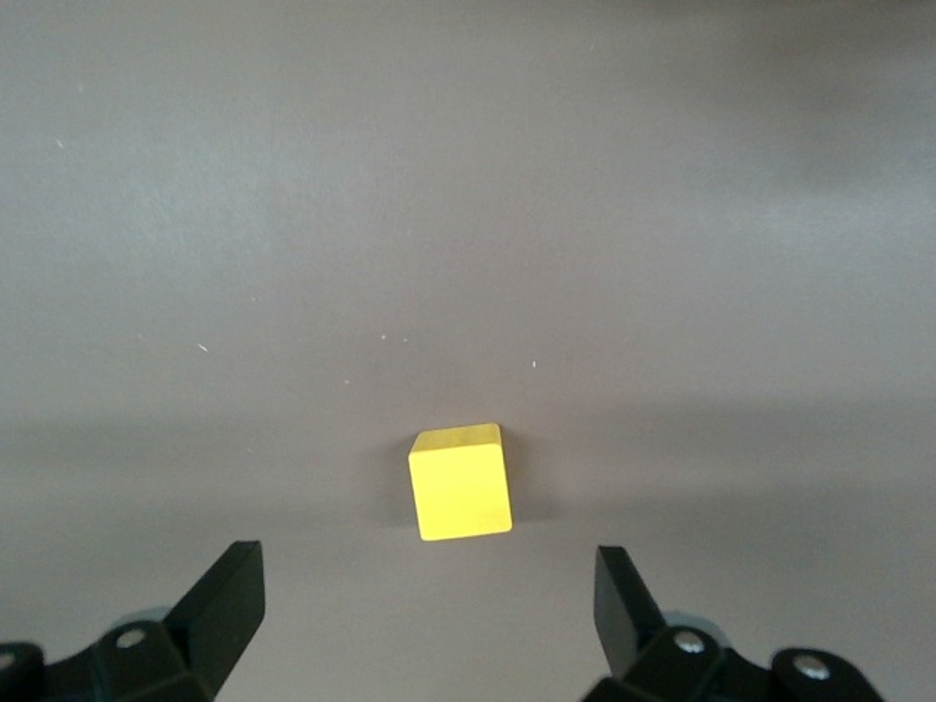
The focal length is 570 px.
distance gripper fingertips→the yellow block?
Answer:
5.2 inches
